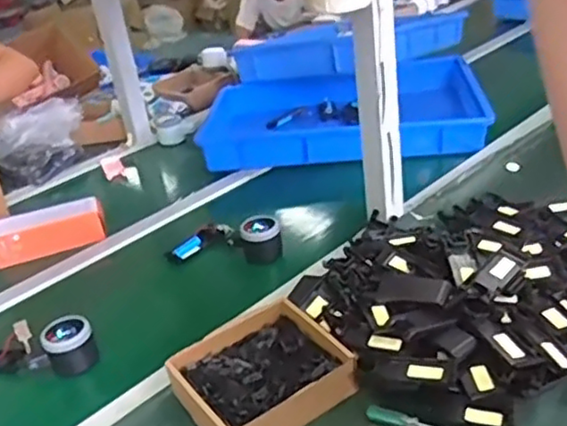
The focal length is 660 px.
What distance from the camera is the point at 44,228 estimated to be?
1074 mm

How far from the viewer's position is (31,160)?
1.374m

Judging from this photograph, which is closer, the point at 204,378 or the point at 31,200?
the point at 204,378

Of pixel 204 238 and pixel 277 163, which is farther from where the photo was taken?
pixel 277 163

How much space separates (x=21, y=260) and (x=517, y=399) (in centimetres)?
78.7

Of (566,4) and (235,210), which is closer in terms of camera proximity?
(566,4)

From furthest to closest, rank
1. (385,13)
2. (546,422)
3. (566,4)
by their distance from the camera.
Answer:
(385,13), (546,422), (566,4)

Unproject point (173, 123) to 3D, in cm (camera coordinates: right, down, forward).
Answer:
(-24.1, -19.6, 146.0)

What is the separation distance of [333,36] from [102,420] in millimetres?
883

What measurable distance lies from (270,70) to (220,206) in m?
0.338

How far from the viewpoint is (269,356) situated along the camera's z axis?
2.433 ft

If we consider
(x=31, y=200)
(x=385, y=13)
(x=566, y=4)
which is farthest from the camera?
(x=31, y=200)

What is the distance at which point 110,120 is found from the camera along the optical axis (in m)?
1.470

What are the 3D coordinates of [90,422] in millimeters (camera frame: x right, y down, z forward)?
(-213, 232, 723)

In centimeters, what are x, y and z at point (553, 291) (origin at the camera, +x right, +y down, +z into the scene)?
(32.5, 9.5, 78.5)

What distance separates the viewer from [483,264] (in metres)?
0.800

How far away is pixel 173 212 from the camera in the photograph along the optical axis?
116.5 centimetres

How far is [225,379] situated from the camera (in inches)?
27.84

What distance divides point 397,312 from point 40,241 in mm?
622

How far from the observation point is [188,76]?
5.680ft

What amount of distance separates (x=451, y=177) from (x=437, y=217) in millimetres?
171

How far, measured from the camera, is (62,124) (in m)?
1.411

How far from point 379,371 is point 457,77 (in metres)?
0.902
